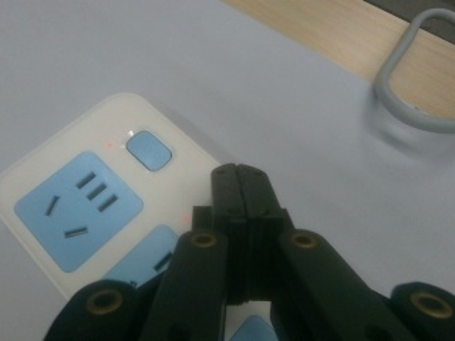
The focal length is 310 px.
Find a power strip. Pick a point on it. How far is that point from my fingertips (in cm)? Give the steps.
Where the fingertips would meet: at (232, 194), depth ≈ 11.2 cm
Power strip: at (97, 196), depth ≈ 11.1 cm
Forward = object depth − fingertip depth = 11.1 − 11.2 = -0.1 cm
Right of the fingertips ≈ -4.9 cm
Down from the fingertips ≈ 0.1 cm
Distance = √(forward² + right² + down²) = √((-0.1)² + (-4.9)² + 0.1²) = 4.9 cm
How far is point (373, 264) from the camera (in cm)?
13.6
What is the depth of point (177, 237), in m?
0.107
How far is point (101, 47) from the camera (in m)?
0.180
